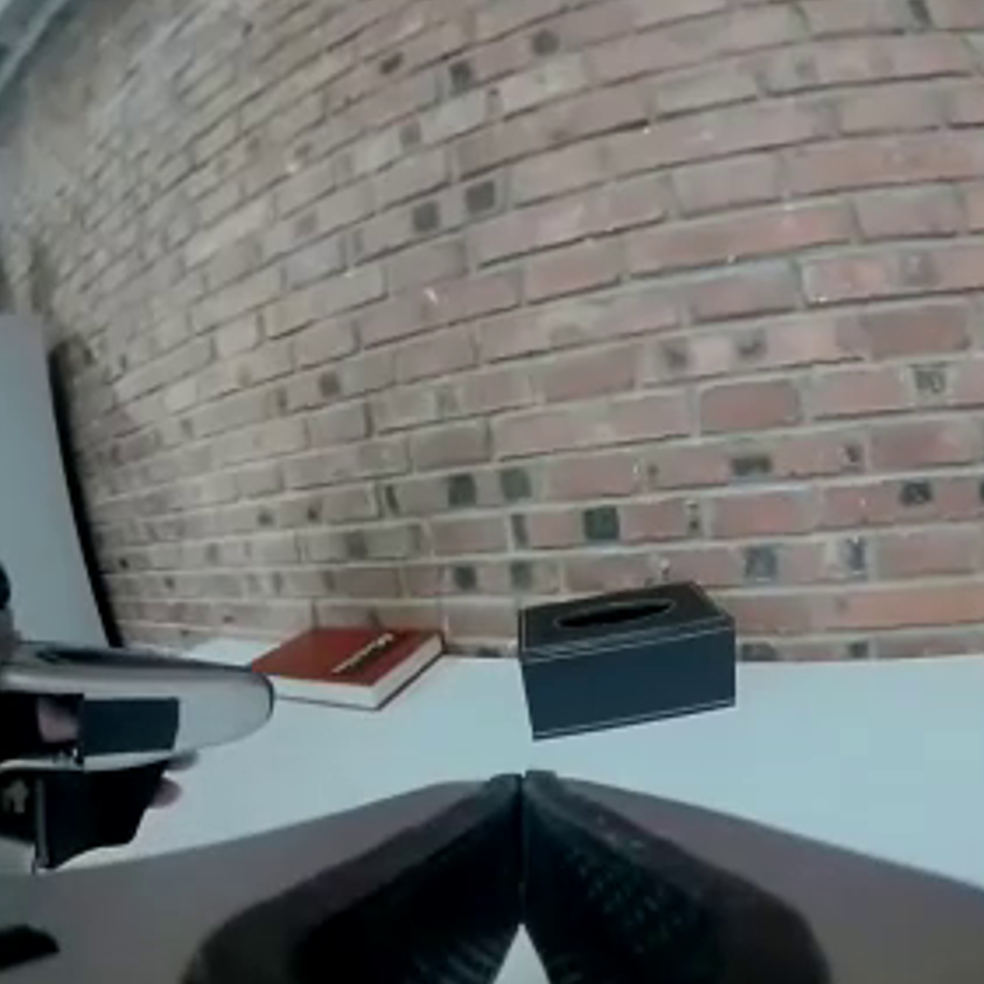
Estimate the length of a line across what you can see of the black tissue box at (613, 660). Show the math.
True size ≈ 19.2 cm
Edges: (524, 674), (732, 643)
Size in the image = sqrt((732 - 524)^2 + (674 - 643)^2) = 210 px
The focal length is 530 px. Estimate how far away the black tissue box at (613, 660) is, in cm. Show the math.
Depth = focal length * true size / size in the image = 530 * 19.2 / 210 = 48.5 cm
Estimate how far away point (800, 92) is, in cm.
42.9
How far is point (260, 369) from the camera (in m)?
0.74
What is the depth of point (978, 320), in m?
0.42
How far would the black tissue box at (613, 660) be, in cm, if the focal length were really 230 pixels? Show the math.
Depth = focal length * true size / size in the image = 230 * 19.2 / 210 = 21.0 cm
